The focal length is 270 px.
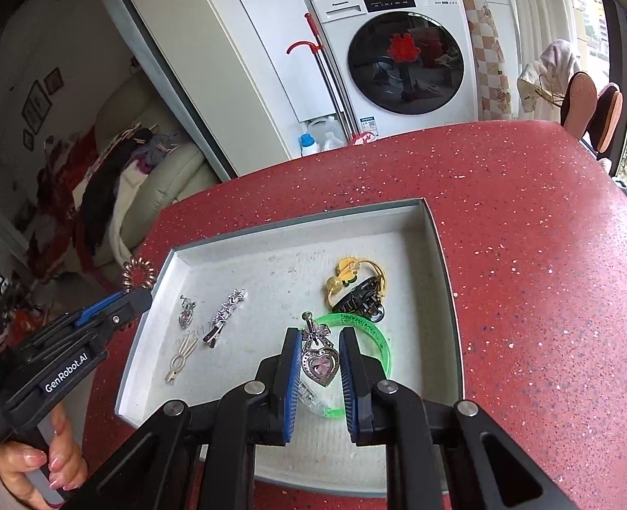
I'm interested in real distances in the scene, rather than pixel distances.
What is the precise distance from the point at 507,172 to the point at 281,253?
0.892 feet

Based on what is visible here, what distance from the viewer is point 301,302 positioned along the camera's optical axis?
0.22 m

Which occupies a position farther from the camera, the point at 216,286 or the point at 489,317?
the point at 216,286

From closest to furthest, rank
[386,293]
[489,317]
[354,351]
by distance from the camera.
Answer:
[354,351] < [489,317] < [386,293]

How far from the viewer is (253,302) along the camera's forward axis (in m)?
0.24

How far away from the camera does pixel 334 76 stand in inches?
33.12

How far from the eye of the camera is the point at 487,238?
0.20 meters

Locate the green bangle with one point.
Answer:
(375, 334)

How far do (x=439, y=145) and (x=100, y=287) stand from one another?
4.922 ft

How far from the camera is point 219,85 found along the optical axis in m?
0.77

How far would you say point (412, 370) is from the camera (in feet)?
0.52

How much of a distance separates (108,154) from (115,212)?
0.33 m

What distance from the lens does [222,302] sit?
25.5 centimetres

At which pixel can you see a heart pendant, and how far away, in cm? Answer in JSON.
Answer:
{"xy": [322, 364], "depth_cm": 11.3}

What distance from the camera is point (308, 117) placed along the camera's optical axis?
1174 mm

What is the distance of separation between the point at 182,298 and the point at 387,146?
32.8cm

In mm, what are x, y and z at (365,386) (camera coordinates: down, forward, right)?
(39, 72, 16)

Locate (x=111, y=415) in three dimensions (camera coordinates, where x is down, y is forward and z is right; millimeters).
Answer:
(199, 219, -262)

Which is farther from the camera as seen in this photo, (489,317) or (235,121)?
(235,121)
